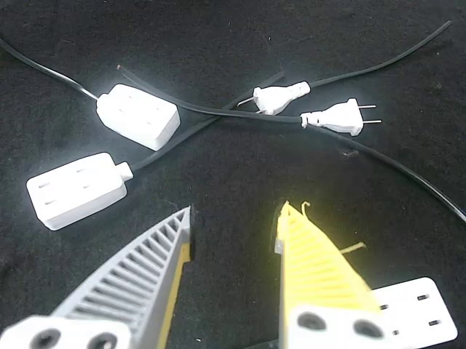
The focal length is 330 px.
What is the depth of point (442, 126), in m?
0.227
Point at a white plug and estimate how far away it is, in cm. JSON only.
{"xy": [271, 99], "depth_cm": 22.7}
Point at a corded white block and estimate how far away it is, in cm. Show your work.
Position in the image: (136, 114)
Opposite edges: (99, 97), (174, 132)
Size in pixels = √((174 − 99)² + (132 − 97)²) = 83 px
True size ≈ 5.5 cm
Depth = focal length × true size ÷ size in pixels = 330 × 5.5 ÷ 83 = 21.9 cm
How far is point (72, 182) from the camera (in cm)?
19.0
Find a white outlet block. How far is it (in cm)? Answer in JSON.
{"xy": [415, 312], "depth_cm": 15.8}
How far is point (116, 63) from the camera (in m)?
0.260
